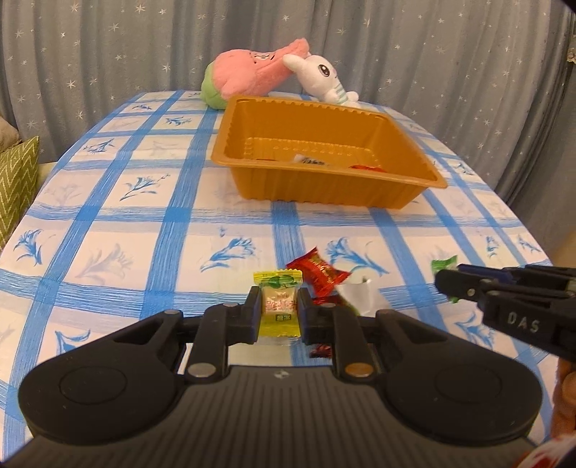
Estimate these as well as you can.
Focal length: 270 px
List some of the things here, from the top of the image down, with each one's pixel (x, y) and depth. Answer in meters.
- pink plush toy: [235, 71], 0.450 m
- white plush toy: [317, 76], 0.461 m
- orange plastic basket: [273, 149], 0.397 m
- white candy wrapper: [298, 158], 0.348 m
- red candy packet: [323, 277], 0.215 m
- white candy wrapper: [364, 297], 0.193 m
- red candy packet: [322, 350], 0.179 m

